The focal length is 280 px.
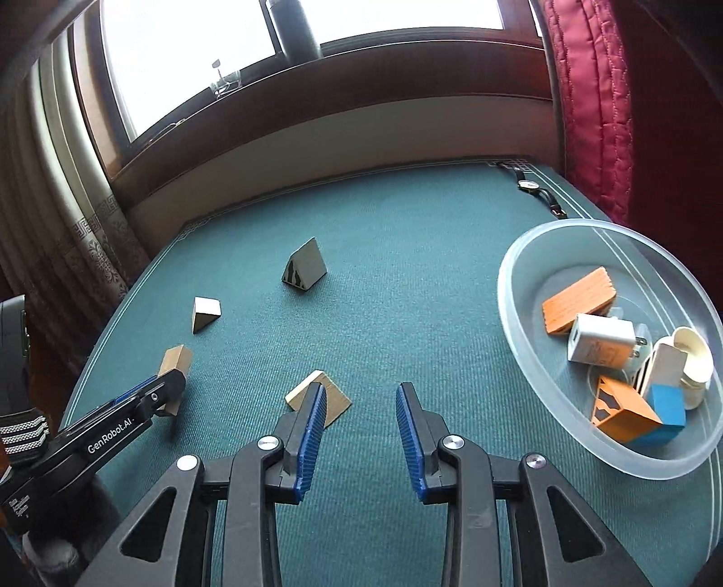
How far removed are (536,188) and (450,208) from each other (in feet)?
0.446

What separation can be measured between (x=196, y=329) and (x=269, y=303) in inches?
3.49

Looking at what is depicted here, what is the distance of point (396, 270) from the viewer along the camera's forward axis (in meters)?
0.246

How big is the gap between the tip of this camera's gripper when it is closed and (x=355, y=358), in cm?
6.4

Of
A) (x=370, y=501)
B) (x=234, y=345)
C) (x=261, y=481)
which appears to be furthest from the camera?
(x=234, y=345)

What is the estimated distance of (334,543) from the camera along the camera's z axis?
111 mm

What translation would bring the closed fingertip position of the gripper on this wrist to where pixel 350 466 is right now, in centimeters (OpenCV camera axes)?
(-0.8, 4.8, 1.3)

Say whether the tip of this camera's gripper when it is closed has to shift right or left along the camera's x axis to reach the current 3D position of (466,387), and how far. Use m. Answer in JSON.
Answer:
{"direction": "right", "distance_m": 0.062}

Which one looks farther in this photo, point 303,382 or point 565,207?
point 565,207

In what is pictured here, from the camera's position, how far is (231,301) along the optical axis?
277 mm

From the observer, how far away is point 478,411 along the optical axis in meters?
0.146

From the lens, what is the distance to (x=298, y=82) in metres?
0.345

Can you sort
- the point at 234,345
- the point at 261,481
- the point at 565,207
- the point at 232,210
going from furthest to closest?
the point at 232,210
the point at 565,207
the point at 234,345
the point at 261,481

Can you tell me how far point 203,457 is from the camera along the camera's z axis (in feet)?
0.520

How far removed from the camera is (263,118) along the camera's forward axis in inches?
15.54

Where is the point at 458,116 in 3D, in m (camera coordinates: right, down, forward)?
(0.168, -0.355, 0.375)

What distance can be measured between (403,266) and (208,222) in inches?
18.03

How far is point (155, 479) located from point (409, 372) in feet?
0.723

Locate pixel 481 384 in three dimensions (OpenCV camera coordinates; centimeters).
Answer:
(7.2, 4.2, 15.7)

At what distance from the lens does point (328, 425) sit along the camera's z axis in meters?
0.162

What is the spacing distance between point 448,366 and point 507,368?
39 millimetres

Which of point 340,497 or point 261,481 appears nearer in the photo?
point 261,481

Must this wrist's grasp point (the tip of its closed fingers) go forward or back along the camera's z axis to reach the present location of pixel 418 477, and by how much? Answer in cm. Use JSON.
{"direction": "back", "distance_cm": 6.1}

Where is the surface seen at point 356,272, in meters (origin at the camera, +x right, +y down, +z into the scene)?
(-0.007, -0.042, 0.258)

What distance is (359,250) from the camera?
0.282 metres

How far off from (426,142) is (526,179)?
19.2 cm

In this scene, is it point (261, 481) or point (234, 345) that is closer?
point (261, 481)
